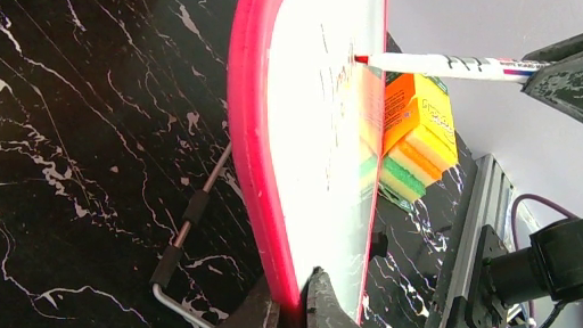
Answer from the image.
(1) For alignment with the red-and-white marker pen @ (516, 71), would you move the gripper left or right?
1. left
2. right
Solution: 2.
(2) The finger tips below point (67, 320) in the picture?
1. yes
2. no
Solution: 2.
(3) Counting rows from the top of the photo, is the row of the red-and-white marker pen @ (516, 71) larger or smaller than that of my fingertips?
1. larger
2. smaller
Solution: 2.
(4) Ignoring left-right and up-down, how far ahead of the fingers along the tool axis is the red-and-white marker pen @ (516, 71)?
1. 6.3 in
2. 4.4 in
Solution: 2.
